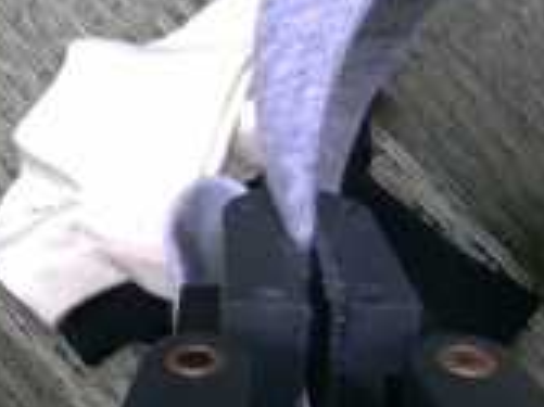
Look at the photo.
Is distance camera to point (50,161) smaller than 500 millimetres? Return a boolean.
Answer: True
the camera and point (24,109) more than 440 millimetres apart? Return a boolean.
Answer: False
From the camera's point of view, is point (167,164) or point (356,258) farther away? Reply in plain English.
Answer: Between point (167,164) and point (356,258), the one that lies farther from the camera is point (167,164).
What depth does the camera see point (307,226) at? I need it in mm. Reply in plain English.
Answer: Point (307,226) appears at a camera distance of 105 millimetres.
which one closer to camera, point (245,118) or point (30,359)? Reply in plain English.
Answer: When point (245,118) and point (30,359) are compared by distance to the camera, the closer is point (245,118).
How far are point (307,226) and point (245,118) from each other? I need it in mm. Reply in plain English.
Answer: In the real scene, point (307,226) and point (245,118) are separated by 141 millimetres, point to point.
